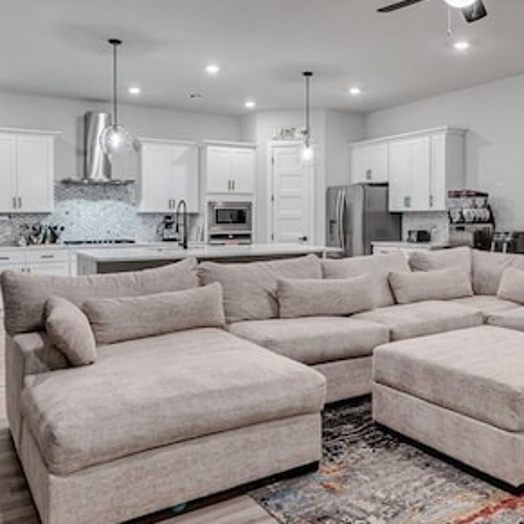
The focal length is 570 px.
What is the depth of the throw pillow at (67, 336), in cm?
266.4
